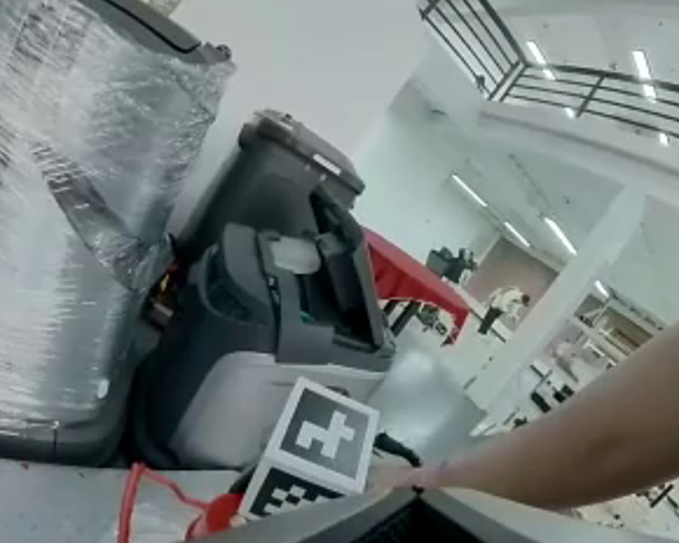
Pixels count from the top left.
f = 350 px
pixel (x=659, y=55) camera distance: 4.0 meters
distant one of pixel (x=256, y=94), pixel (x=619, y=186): pixel (x=619, y=186)
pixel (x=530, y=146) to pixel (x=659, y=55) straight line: 3.9 meters
